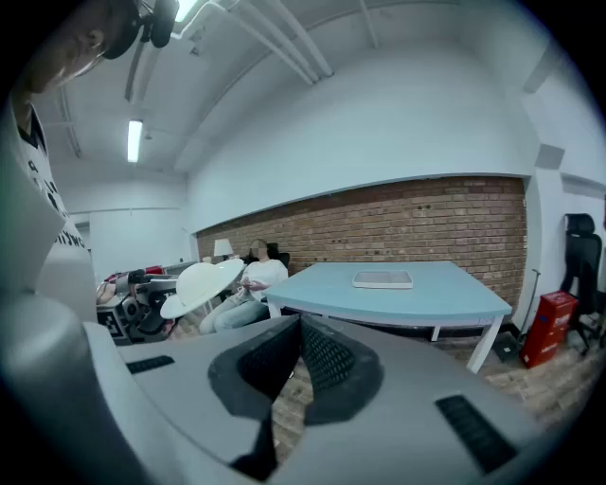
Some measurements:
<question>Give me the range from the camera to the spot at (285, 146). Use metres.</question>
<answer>1.39</answer>
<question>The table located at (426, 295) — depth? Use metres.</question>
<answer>0.50</answer>
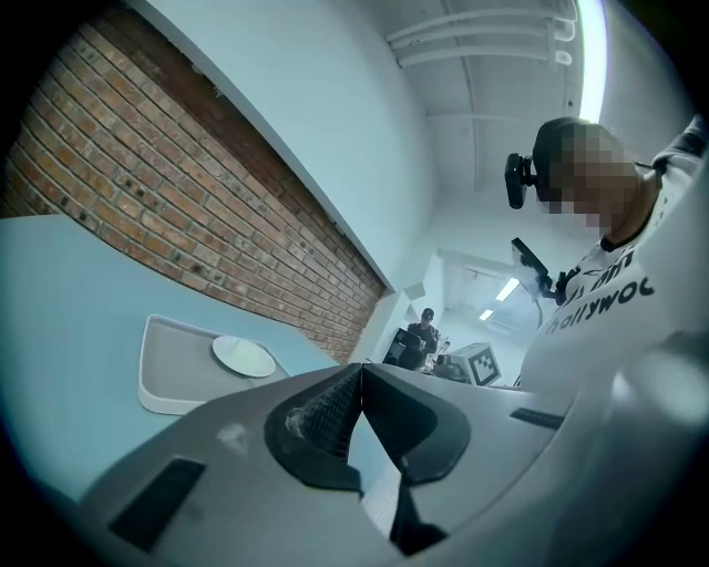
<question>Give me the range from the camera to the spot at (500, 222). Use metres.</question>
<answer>1.58</answer>
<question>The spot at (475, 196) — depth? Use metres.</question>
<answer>1.84</answer>
